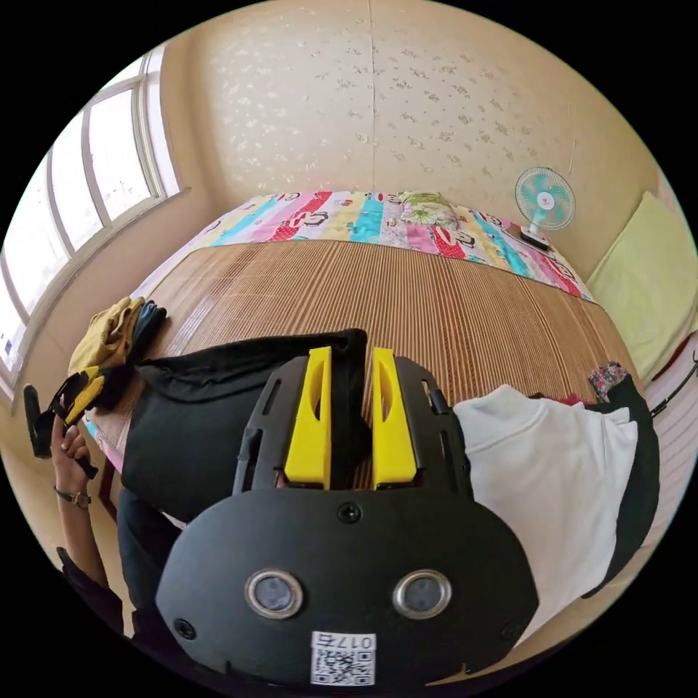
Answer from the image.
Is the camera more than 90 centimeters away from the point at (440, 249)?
No
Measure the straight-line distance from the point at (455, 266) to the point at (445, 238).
21.6 centimeters
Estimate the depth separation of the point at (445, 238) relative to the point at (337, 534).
62.5 centimeters
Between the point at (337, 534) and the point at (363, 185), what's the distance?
142.7 centimeters
